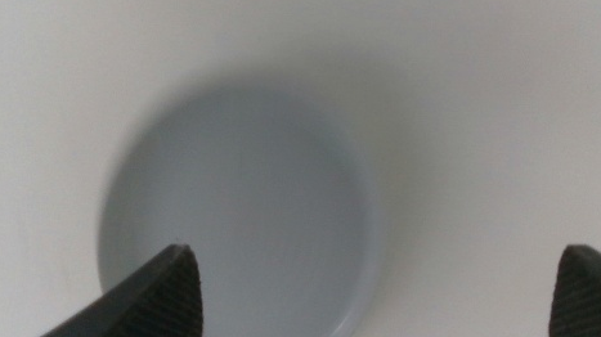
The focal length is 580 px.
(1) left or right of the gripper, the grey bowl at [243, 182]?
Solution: Looks like left.
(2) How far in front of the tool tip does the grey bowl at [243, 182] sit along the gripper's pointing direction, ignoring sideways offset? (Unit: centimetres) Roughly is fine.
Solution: Around 26 cm to go.
